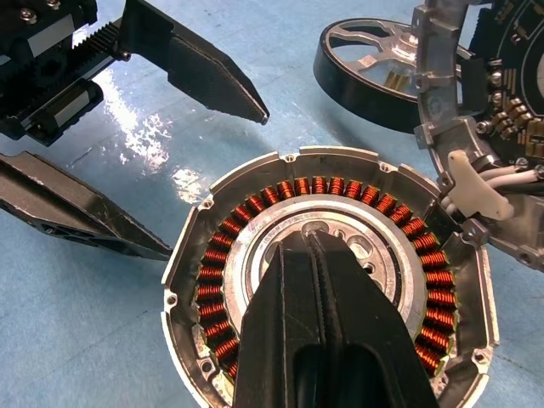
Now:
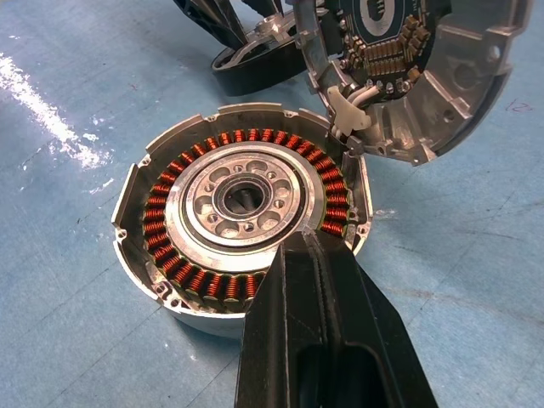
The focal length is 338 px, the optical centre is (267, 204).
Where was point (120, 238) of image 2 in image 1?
[169, 305]
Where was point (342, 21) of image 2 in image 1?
[497, 74]
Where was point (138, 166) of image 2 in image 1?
[199, 209]
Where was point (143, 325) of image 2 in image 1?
[179, 393]
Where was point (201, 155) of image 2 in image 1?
[273, 203]
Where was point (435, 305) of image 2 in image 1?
out of view
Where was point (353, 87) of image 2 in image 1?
[491, 159]
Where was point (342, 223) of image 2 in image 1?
[447, 333]
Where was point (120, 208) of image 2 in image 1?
[173, 265]
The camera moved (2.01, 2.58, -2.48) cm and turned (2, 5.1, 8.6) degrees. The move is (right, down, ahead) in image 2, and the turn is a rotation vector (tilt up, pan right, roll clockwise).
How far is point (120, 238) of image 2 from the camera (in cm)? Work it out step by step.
In image 1: (169, 305)
Lens distortion: small
Corrected for the turn = (169, 305) rotated by (-2, -5.1, -8.6) degrees = (152, 338)
Disparity in y = 338 - 238 = 100 px
Pixels from centre = 338 - 204 = 134 px
Depth = (focal length * move down - pixels from centre * move ahead) / disparity = (338 * 2.58 - 134 * (-2.48)) / 100 = (872.04 - (-332.32)) / 100 = 1204.36 / 100 = 12.0 cm
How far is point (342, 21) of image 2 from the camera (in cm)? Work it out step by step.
In image 1: (497, 74)
Lens distortion: small
Corrected for the turn = (497, 74) rotated by (-2, -5.1, -8.6) degrees = (433, 65)
Disparity in x = 433 - 342 = 91 px
Pixels from centre = 433 - 267 = 166 px
Depth = (focal length * move right - pixels from centre * move ahead) / disparity = (338 * 2.01 - 166 * (-2.48)) / 91 = (679.38 - (-411.68)) / 91 = 1091.06 / 91 = 12.0 cm
